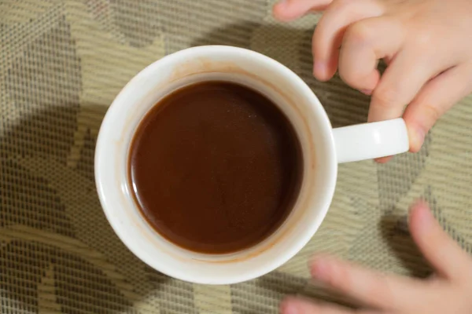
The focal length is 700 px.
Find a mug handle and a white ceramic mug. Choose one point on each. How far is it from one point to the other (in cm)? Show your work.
Mug handle: at (370, 140), depth ~ 24.5 cm
White ceramic mug: at (305, 129), depth ~ 26.3 cm
Offset in the image plane ~ 2.2 cm
Depth offset = 26.3 - 24.5 = 1.8 cm
Distance = sqrt(offset in the image plane**2 + depth offset**2) = sqrt(2.2**2 + 1.8**2) = 2.8 cm
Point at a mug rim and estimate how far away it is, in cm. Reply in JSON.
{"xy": [170, 269], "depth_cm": 24.9}
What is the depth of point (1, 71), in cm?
32.3
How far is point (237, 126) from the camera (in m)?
0.282
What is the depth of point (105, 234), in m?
0.319
